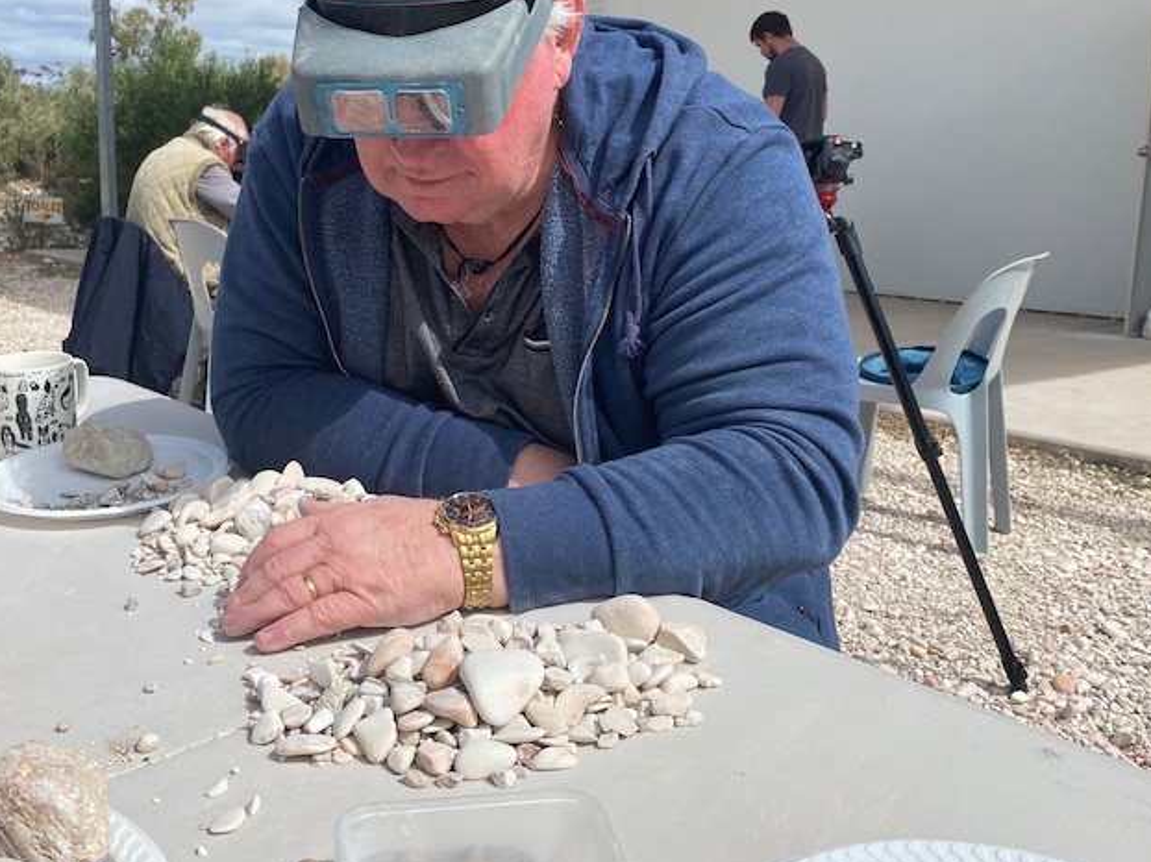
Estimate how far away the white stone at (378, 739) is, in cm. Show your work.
Opposite edges: (378, 709), (378, 764)
True size ~ 4.5 cm
Size in the image = 764 - 709 = 55 px
Focal length ~ 1140 px
Distance from the camera = focal length * true size / size in the image = 1140 * 4.5 / 55 = 93.3 cm
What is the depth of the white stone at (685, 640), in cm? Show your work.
Opposite edges: (658, 628), (707, 654)
True size ~ 5.1 cm
Size in the image = sqrt((707 - 658)**2 + (654 - 628)**2) = 55 px
Distance from the camera = focal length * true size / size in the image = 1140 * 5.1 / 55 = 105.7 cm
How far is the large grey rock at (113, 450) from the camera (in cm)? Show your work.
Opposite edges: (61, 443), (153, 462)
True size ~ 13.1 cm
Size in the image = sqrt((153 - 61)**2 + (462 - 443)**2) = 94 px
Distance from the camera = focal length * true size / size in the image = 1140 * 13.1 / 94 = 158.9 cm
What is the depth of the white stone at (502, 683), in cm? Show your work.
Opposite edges: (460, 678), (543, 678)
True size ~ 6.9 cm
Size in the image = 543 - 460 = 83 px
Distance from the camera = focal length * true size / size in the image = 1140 * 6.9 / 83 = 94.8 cm
